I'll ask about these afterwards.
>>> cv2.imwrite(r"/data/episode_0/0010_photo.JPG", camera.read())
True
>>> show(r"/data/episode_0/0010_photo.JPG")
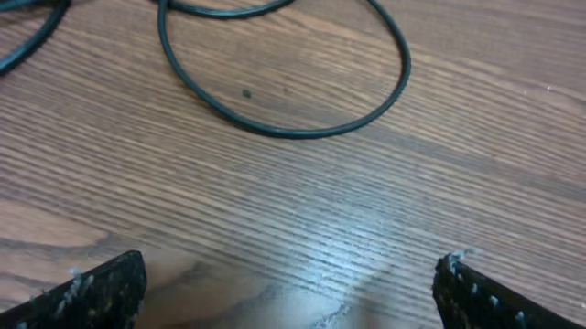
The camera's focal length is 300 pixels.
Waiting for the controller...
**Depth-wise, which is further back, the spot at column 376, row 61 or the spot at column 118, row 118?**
the spot at column 376, row 61

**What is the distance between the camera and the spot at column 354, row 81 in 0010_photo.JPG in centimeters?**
17.0 cm

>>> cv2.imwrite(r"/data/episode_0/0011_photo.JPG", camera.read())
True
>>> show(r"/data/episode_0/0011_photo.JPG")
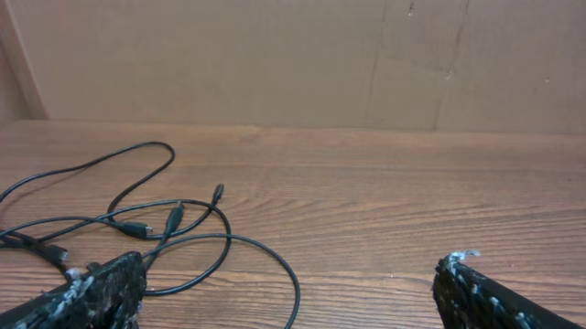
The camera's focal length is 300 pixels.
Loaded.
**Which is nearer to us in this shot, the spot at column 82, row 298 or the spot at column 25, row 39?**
the spot at column 82, row 298

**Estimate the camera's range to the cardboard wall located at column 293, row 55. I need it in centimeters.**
55.9 cm

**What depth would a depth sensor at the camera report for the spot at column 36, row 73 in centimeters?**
57.9 cm

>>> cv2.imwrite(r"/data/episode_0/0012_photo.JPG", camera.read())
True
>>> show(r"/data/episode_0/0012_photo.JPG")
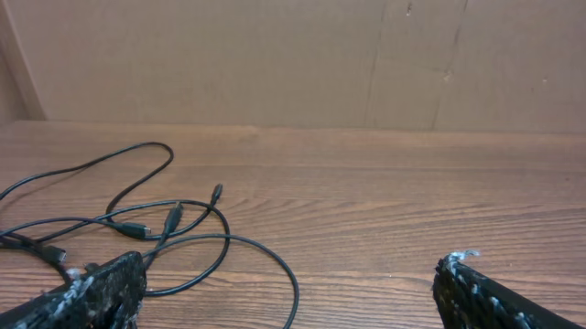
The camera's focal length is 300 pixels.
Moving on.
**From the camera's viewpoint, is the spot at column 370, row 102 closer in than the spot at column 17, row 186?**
no

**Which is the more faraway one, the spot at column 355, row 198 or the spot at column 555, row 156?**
the spot at column 555, row 156

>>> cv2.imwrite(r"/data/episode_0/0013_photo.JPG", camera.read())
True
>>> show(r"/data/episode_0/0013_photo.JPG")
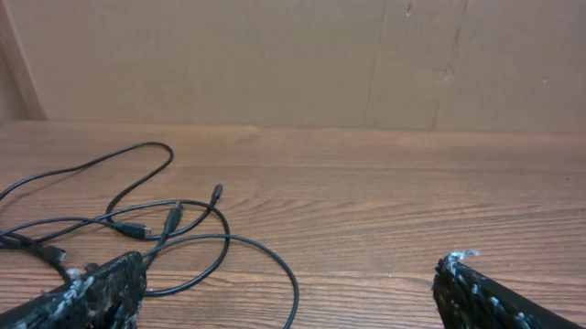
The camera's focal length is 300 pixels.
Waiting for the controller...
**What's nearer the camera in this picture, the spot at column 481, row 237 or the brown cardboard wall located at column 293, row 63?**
the spot at column 481, row 237

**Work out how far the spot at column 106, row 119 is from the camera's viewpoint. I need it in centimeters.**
62.1 cm

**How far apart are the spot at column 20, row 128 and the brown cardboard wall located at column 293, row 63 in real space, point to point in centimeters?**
55.7 cm

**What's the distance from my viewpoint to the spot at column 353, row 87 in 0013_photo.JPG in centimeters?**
58.7 cm

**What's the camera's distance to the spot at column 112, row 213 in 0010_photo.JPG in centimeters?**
12.3 cm

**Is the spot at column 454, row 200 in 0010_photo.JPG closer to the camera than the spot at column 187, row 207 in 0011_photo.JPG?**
yes

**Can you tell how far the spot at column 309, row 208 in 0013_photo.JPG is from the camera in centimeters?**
39.1 cm

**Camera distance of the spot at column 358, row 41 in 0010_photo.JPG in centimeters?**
18.5 cm

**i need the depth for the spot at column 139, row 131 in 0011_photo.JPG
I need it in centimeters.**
58.1 cm

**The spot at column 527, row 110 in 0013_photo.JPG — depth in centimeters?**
60.8 cm

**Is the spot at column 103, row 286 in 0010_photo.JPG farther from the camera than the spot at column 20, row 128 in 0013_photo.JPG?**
no

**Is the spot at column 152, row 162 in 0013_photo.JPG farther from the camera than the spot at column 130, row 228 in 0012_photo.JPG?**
yes

